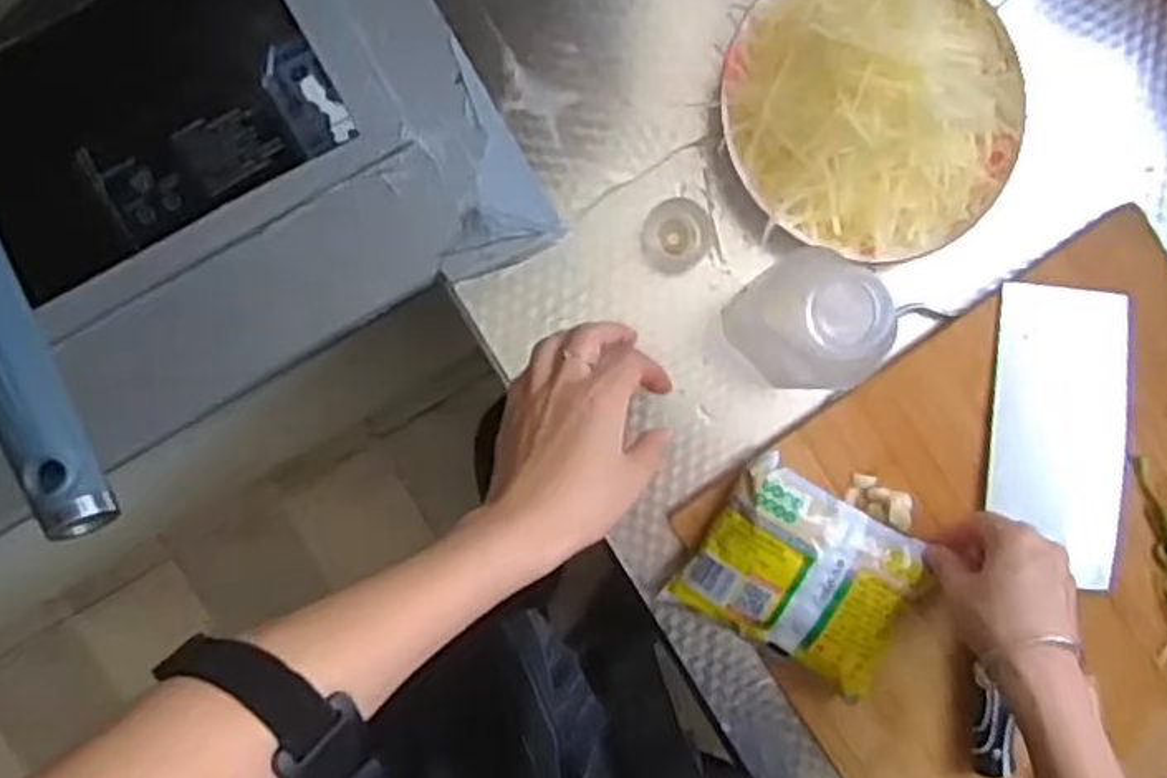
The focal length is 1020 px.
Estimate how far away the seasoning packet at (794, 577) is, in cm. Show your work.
Edge pixels: (711, 523), (896, 624)
True size ≈ 12.5 cm
Apparent size = √((896 - 711)² + (624 - 523)²) = 211 px
Depth = focal length × true size / apparent size = 1020 × 12.5 / 211 = 60.4 cm
